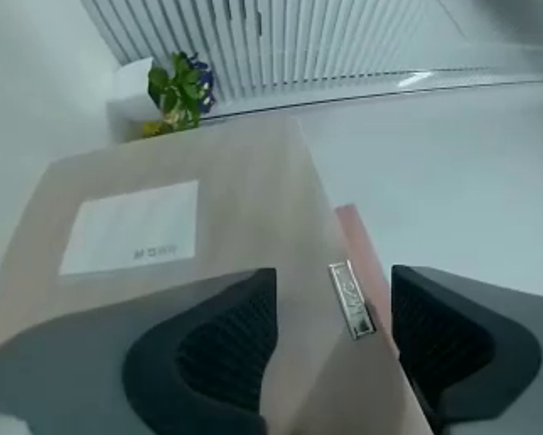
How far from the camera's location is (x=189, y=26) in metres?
0.328

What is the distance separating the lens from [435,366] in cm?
7.2

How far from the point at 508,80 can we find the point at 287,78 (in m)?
0.787

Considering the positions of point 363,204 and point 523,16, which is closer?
point 523,16

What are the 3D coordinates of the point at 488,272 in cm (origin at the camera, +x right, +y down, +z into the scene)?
(75.5, 25.7, 74.4)

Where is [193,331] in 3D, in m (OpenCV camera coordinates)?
(-0.020, 0.029, 0.067)

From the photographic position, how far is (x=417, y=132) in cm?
81.5

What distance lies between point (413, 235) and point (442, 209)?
15.4cm

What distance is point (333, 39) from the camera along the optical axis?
39.2cm

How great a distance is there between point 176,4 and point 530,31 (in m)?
0.833

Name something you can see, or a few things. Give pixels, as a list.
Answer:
- beige file box (174,221)

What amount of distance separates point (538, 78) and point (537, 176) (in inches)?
18.95

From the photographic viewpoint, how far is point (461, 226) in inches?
30.43

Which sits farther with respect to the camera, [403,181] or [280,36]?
[403,181]

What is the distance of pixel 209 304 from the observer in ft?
0.272

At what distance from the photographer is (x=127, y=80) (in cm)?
30.9

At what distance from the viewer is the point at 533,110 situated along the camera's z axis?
801mm
